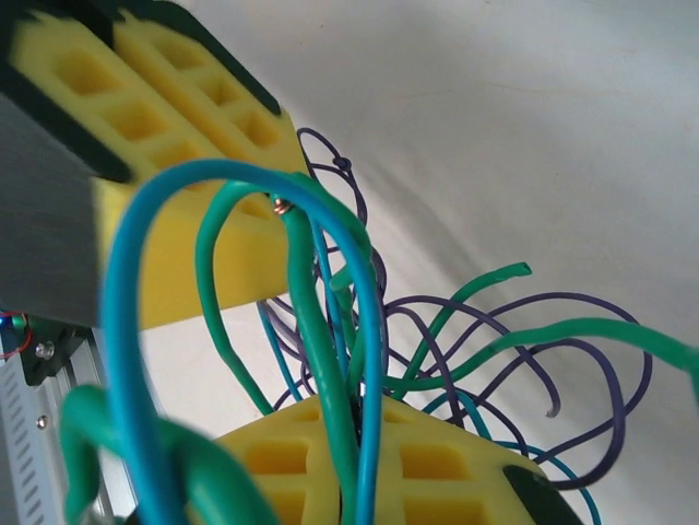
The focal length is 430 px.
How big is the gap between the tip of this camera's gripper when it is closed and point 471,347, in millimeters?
92

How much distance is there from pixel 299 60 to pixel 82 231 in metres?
0.224

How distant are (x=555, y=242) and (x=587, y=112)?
0.055m

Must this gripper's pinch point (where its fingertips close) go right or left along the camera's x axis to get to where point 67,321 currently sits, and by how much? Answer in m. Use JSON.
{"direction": "left", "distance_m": 0.058}

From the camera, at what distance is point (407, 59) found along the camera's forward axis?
0.721 ft

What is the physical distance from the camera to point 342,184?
222 millimetres

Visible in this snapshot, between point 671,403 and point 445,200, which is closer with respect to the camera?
point 671,403

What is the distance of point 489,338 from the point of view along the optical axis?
0.170 m

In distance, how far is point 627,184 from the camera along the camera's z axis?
0.515 ft

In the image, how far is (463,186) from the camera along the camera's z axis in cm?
18.9

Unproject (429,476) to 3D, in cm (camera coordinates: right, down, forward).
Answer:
(1.3, 3.4, 6.8)

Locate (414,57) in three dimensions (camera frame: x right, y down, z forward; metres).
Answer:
(0.034, -0.105, 0.218)

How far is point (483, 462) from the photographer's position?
0.210 feet

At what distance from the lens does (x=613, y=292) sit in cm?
15.2

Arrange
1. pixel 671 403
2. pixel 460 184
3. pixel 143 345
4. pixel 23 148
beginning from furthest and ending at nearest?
pixel 143 345 > pixel 460 184 > pixel 671 403 > pixel 23 148

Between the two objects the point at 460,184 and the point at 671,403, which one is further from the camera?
the point at 460,184

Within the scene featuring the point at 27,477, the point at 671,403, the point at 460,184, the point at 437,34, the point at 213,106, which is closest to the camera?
the point at 213,106

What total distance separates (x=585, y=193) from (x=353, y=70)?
14.0 cm

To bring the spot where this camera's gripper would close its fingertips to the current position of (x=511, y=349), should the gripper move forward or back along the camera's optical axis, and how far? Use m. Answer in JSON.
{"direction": "forward", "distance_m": 0.071}

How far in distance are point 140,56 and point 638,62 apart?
0.579 ft

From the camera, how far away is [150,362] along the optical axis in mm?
267

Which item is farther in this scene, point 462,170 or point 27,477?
point 27,477

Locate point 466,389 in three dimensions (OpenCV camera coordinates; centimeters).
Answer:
(4.7, 5.0, 17.0)

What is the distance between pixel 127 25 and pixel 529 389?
164 mm

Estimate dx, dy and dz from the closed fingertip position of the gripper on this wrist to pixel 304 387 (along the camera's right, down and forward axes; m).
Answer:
(-0.022, 0.026, 0.110)

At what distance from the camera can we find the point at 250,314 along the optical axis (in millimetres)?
234

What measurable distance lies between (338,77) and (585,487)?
0.222 metres
